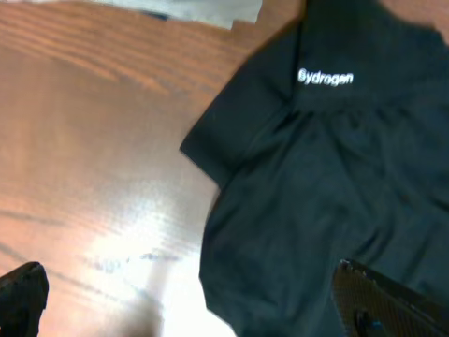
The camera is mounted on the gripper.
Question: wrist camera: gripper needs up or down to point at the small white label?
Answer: Up.

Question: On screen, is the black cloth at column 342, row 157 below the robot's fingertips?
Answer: No.

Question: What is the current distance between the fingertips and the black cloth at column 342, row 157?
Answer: Approximately 11.4 in.

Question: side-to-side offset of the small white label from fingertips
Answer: Right by 5.4 in.

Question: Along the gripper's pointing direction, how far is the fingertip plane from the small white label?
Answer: Approximately 8.8 in.

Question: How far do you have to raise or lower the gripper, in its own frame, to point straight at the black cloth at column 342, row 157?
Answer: Down by 2.4 in.

